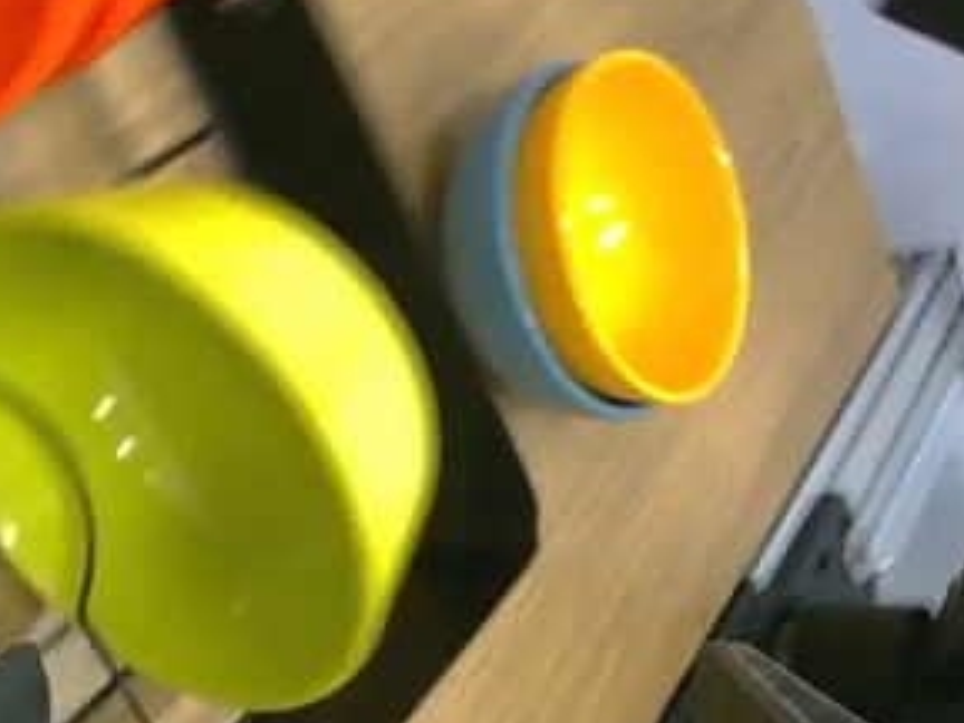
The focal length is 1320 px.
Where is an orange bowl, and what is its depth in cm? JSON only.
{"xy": [630, 229], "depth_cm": 46.0}
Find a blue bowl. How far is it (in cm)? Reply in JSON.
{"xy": [483, 262], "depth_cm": 39.1}
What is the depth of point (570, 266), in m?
0.38
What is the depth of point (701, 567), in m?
0.55
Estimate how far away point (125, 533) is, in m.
0.29
